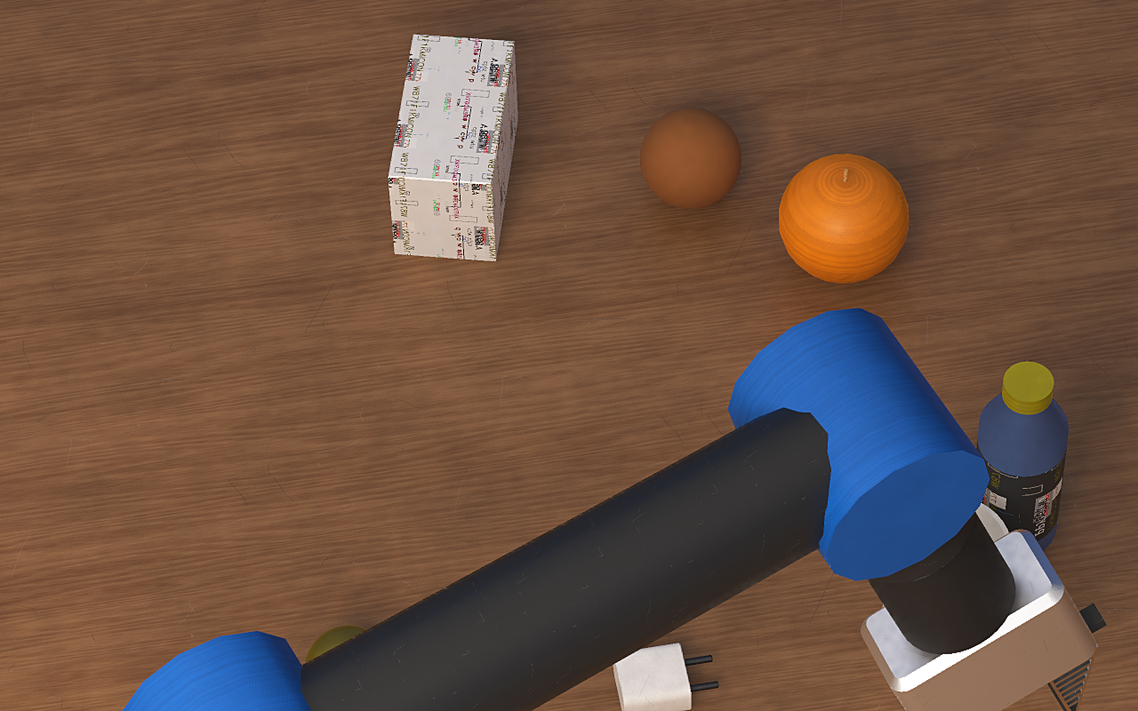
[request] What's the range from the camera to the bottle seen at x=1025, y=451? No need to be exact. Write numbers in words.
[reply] Eight feet
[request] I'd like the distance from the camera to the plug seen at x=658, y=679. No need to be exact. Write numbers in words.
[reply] Eight feet
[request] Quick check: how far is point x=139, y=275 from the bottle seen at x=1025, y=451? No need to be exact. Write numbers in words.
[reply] Two feet
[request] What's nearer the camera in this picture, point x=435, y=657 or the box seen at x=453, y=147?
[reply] Point x=435, y=657
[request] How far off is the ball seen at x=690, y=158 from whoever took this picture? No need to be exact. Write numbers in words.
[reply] Nine feet
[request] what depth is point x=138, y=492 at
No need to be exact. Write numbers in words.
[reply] Nine feet
